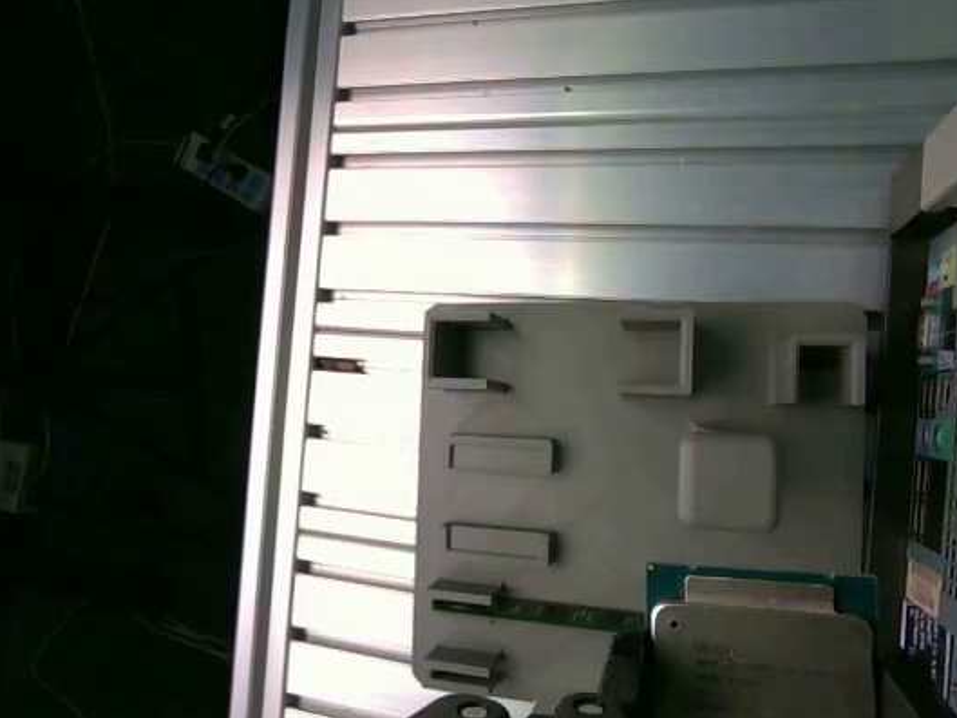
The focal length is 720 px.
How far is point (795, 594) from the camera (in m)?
0.16
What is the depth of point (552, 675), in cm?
32.8
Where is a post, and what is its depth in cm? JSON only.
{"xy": [726, 480], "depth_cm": 20.6}
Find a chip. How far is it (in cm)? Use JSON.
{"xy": [766, 682], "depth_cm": 15.3}
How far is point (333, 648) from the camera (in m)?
0.36
